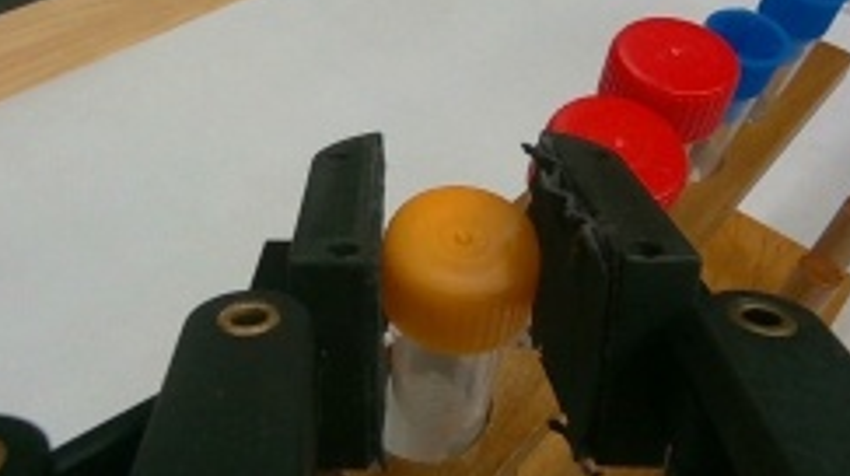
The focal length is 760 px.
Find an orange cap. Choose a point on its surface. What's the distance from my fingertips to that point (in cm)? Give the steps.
Where the fingertips would meet: pixel (457, 219), depth ≈ 11.2 cm
Orange cap: pixel (456, 239), depth ≈ 8.9 cm
Ahead = object depth - fingertip depth = 8.9 - 11.2 = -2.3 cm
Right of the fingertips ≈ -0.2 cm
Down from the fingertips ≈ 0.1 cm
Distance = sqrt(ahead^2 + right^2 + down^2) = sqrt((-2.3)^2 + (-0.2)^2 + 0.1^2) = 2.3 cm
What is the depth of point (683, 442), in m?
0.072
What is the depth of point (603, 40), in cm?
36.6
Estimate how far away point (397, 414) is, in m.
0.103
